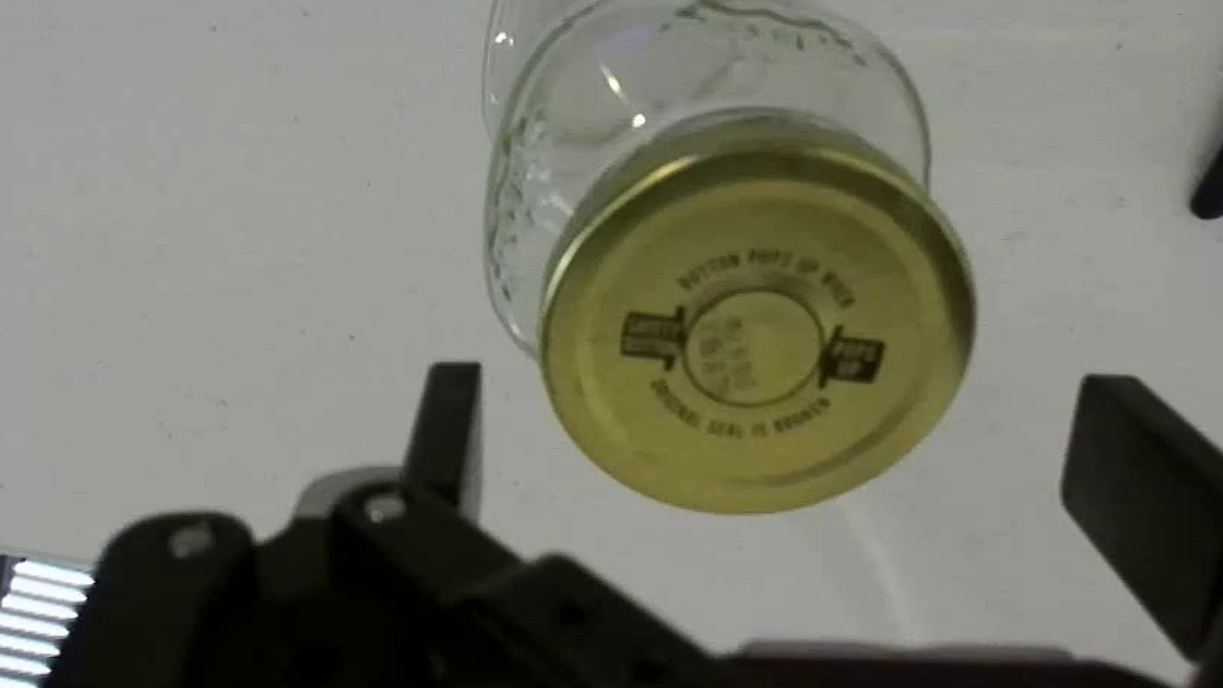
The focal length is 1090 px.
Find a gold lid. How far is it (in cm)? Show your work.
Pixel: (758, 291)
Edge pixels: (544, 315), (973, 315)
Size in pixels = 973 − 544 = 429 px
Actual size ≈ 6.2 cm
Depth = focal length × actual size / size in pixels = 1090 × 6.2 / 429 = 15.8 cm
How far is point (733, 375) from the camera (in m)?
0.16
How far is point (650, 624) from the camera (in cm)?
9.0
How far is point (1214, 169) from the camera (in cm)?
34.3
